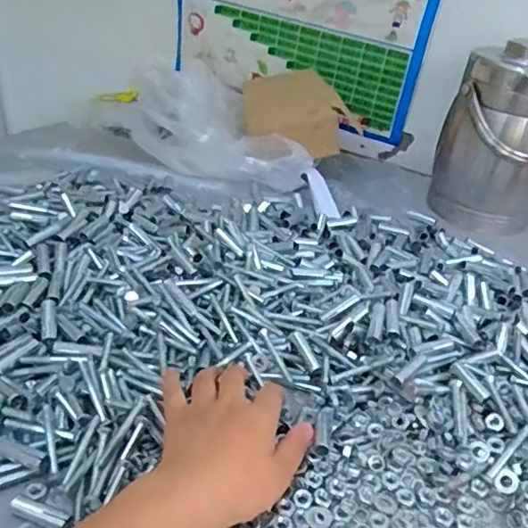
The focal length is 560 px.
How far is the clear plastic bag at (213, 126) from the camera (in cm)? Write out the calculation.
Edges: (136, 85), (304, 183)
Actual span: about 27.5 cm
Span in pixels = sqrt((304 - 136)^2 + (183 - 85)^2) = 194 px
Distance = focal length * actual span / span in pixels = 560 * 27.5 / 194 = 79.4 cm
